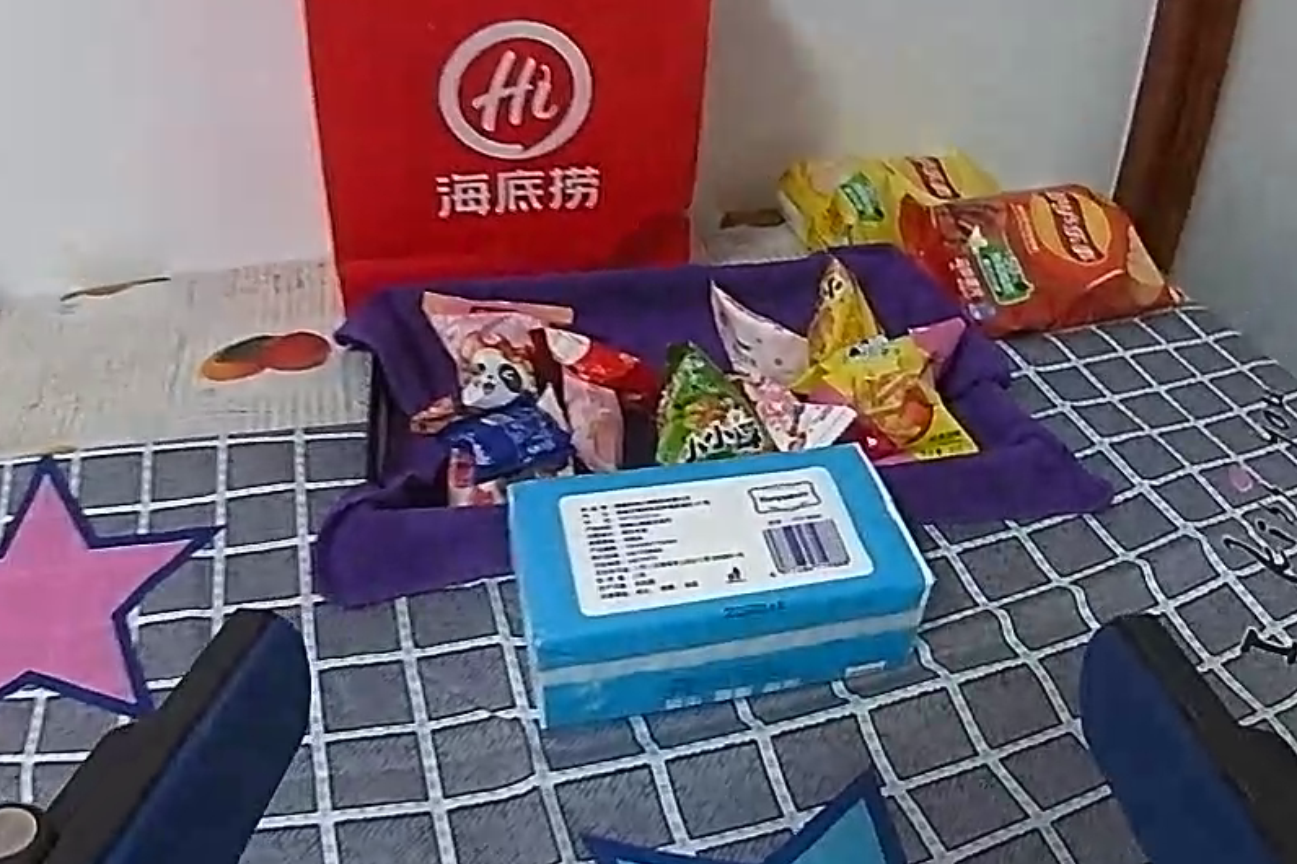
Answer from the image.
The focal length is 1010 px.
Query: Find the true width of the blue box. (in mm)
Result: 96mm
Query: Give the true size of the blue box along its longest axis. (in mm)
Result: 155mm
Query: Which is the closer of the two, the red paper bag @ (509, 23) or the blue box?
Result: the blue box
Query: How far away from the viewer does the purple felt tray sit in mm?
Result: 417mm
